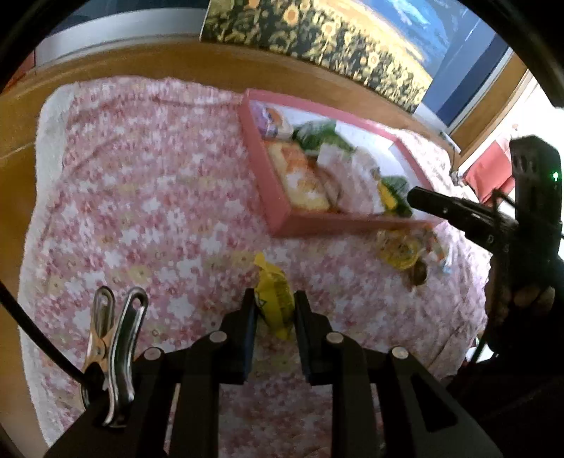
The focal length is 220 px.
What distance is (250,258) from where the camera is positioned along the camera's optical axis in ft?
0.438

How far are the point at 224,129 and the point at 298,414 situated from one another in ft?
0.796

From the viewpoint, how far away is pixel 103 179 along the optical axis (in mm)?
114

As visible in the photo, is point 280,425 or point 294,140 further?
point 294,140

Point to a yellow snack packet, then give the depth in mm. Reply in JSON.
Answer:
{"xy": [275, 299], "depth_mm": 104}

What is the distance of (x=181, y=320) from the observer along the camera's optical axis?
0.333 ft

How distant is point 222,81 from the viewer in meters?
0.198

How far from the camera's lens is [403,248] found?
0.182 metres

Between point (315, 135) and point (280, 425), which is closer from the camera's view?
point (280, 425)

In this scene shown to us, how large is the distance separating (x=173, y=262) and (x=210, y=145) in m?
0.114

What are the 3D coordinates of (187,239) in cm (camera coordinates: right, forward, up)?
(-5.1, 12.3, 0.1)

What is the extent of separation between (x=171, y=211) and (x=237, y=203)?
0.157 ft

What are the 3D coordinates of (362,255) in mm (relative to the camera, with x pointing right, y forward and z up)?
(78, 176, -13)

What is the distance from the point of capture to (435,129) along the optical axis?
1.816 ft

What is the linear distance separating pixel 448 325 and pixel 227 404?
0.245m

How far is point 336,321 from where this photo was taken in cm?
13.6

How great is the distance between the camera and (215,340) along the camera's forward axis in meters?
0.074
